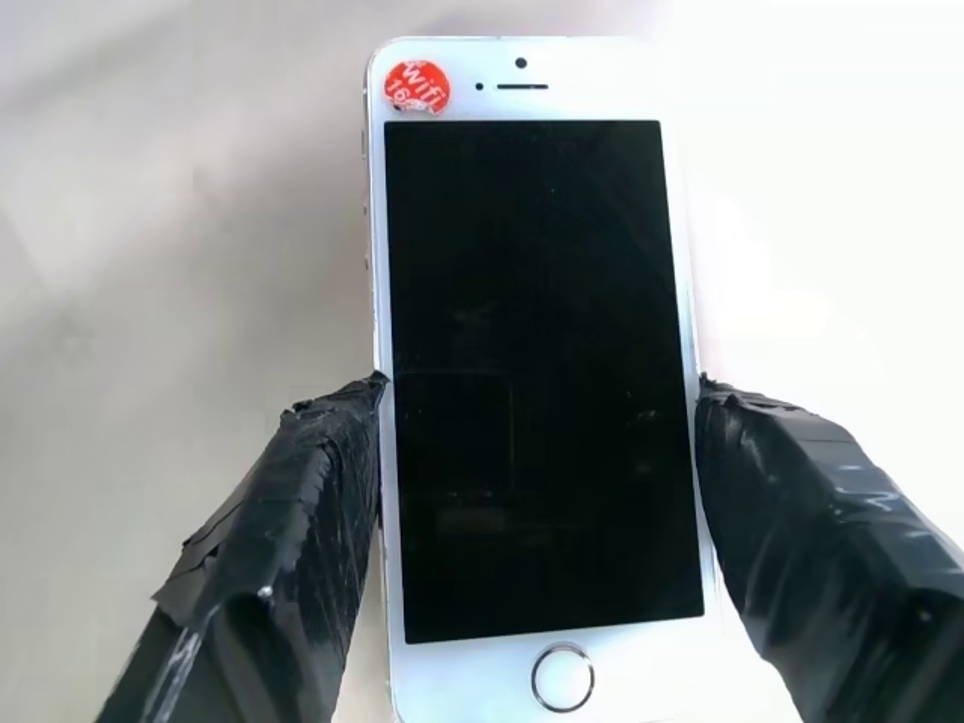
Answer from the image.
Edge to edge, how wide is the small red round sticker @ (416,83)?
About 0.011 m.
